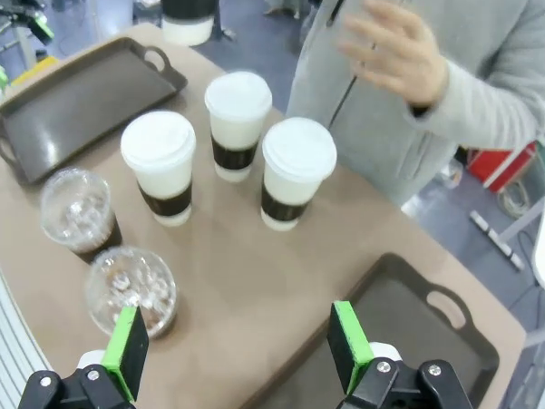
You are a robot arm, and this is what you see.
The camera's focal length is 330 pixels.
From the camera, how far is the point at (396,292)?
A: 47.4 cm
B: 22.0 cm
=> A
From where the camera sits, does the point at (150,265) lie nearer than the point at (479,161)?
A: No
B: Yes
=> B
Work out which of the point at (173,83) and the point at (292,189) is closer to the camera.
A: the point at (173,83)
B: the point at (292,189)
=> B
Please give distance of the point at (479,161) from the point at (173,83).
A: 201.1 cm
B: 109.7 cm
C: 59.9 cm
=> A
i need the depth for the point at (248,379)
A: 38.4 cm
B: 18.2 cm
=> A
